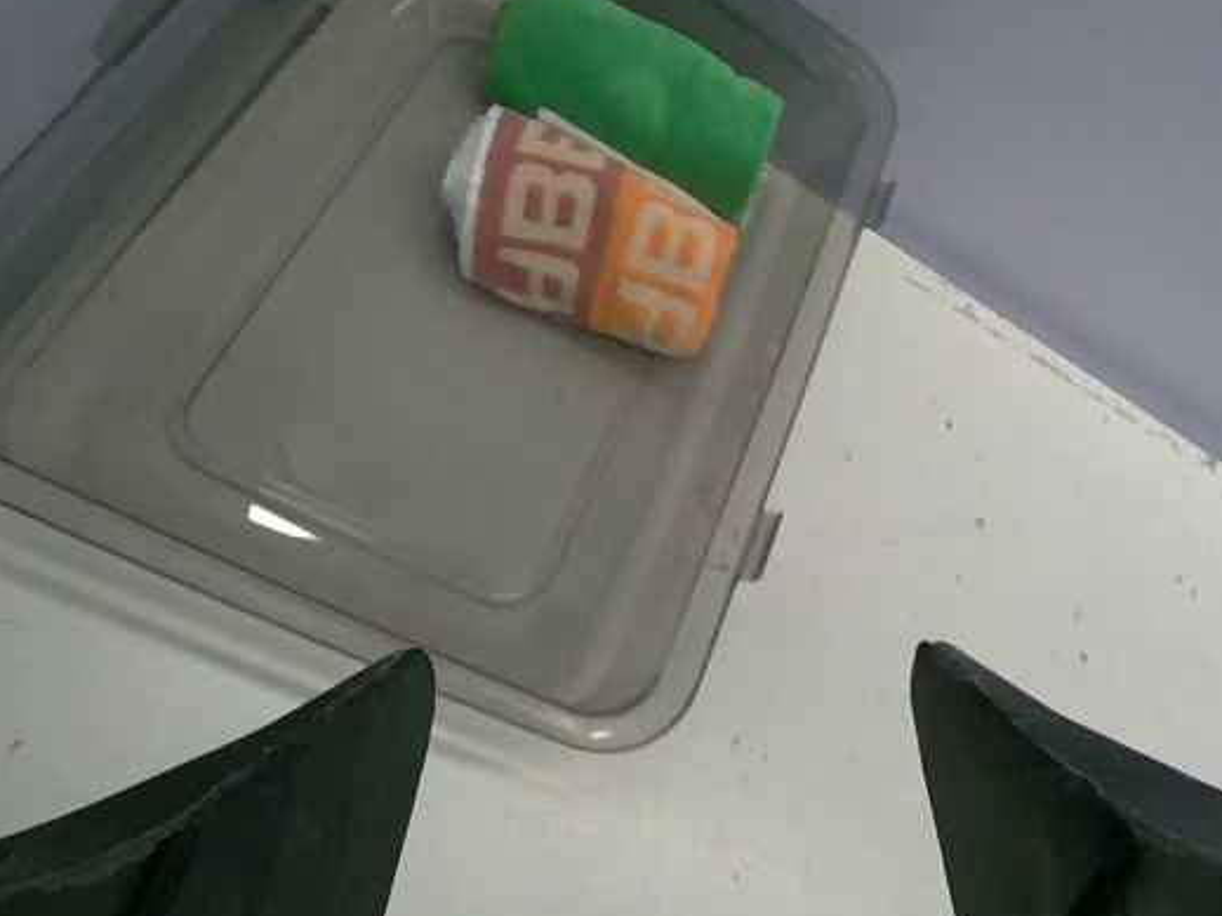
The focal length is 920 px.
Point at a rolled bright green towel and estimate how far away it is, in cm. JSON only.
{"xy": [636, 83], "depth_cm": 47.9}
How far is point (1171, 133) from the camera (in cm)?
49.5
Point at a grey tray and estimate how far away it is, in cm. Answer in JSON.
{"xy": [406, 429], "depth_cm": 43.7}
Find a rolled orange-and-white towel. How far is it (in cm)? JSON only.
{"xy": [587, 234], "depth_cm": 43.6}
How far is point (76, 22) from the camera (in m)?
0.370
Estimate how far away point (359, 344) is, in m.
0.439
